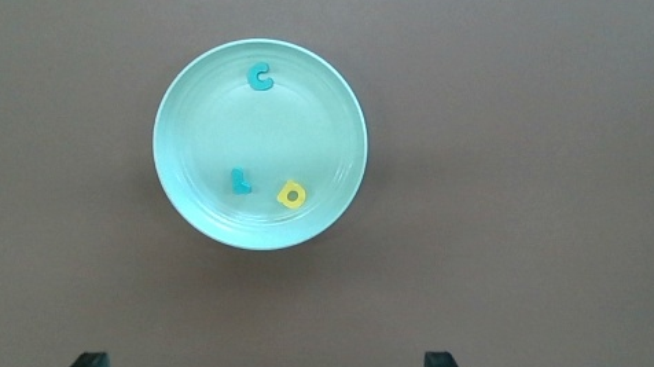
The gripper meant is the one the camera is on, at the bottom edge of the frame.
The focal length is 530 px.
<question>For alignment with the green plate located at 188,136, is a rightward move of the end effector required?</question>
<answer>no</answer>
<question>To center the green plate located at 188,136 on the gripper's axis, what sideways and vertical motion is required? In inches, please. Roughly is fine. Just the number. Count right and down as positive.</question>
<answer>(-4, -2)</answer>
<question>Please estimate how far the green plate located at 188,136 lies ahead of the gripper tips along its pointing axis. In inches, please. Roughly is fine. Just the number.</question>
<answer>14</answer>
